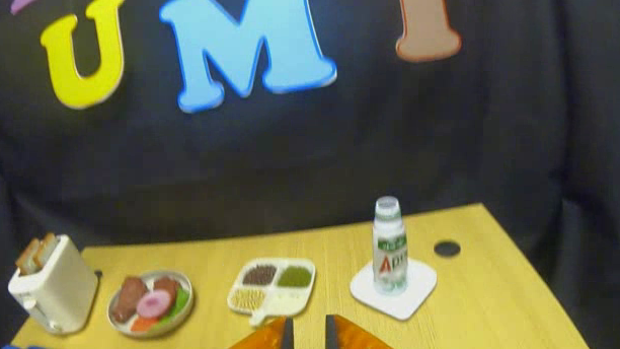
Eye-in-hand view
- closer: pixel (363, 107) or pixel (57, 228): pixel (363, 107)
- point-to-point distance pixel (381, 237)–pixel (557, 85): 57.4 cm
- larger camera distance pixel (381, 237) or pixel (436, 264): pixel (436, 264)
- depth at pixel (224, 256): 73.7 cm
